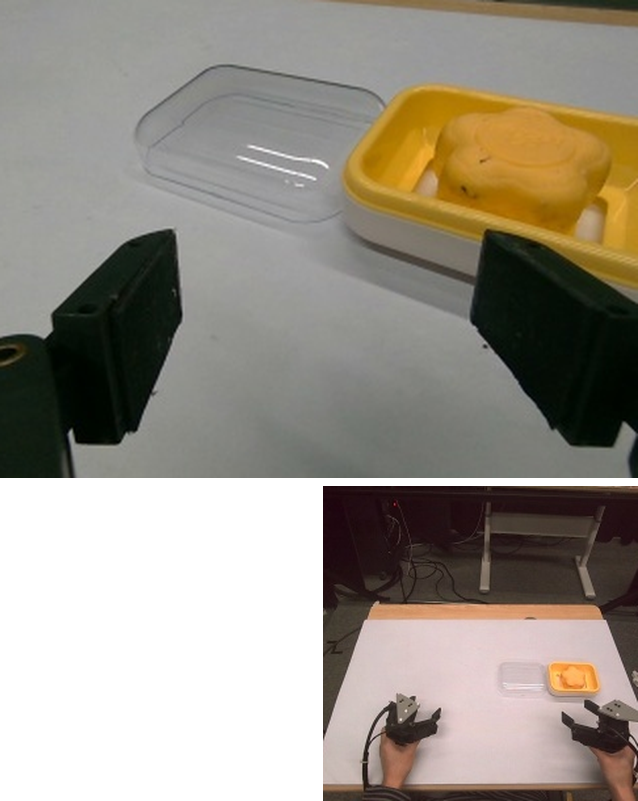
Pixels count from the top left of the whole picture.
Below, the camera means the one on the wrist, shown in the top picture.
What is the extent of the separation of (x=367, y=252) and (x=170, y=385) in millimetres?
99

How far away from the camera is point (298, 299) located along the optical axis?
0.183 metres

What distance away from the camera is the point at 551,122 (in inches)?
7.18

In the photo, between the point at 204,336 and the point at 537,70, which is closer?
the point at 204,336

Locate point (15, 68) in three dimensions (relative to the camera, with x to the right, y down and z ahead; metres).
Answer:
(-0.260, -0.147, 0.357)

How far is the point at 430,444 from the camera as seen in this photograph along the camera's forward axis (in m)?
0.143

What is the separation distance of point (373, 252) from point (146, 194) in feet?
0.415

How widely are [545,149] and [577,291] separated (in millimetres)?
114

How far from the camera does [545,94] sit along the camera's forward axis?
0.928 feet

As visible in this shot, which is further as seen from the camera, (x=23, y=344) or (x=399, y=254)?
(x=399, y=254)

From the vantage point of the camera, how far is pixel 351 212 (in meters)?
0.187

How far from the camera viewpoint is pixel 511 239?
0.302 ft

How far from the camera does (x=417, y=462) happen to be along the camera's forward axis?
0.139m

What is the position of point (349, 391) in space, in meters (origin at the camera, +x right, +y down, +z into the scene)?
(0.010, 0.054, 0.155)

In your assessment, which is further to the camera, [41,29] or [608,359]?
[41,29]

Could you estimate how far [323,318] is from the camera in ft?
0.579

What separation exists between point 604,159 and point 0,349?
195mm
